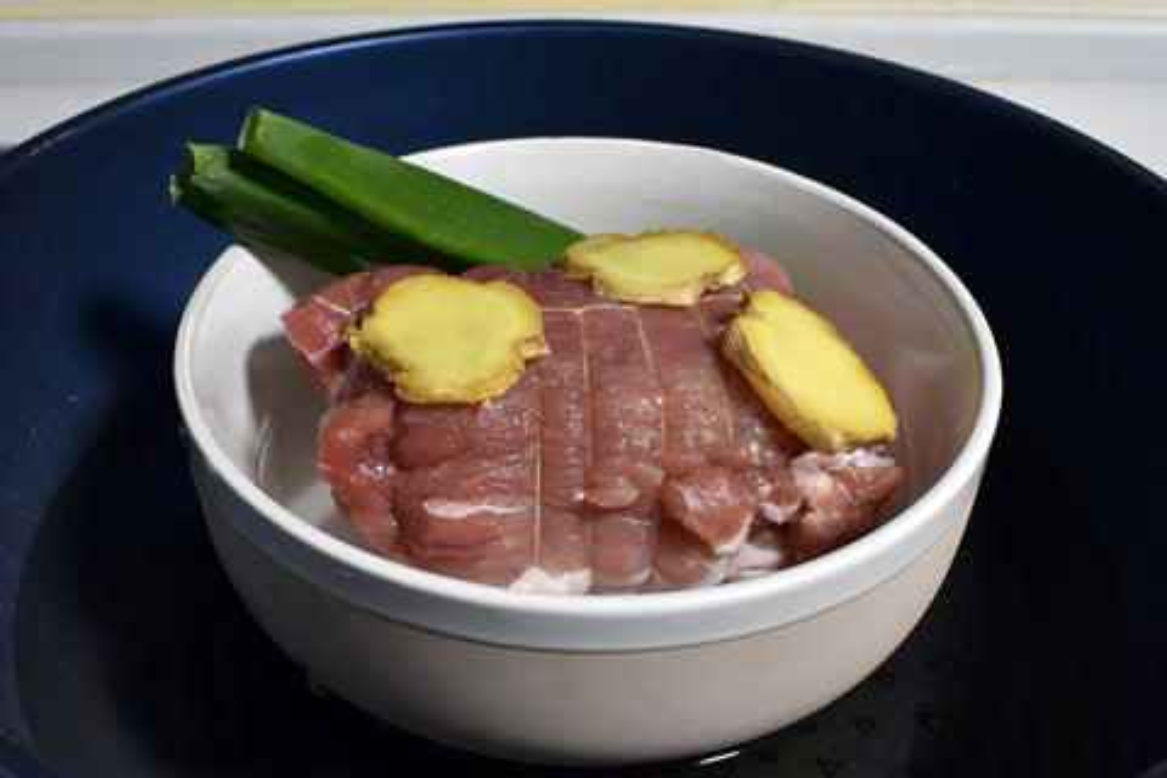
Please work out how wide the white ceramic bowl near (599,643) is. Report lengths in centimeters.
15.8

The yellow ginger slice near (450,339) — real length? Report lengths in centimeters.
4.3

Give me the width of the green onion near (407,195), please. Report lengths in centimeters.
1.7

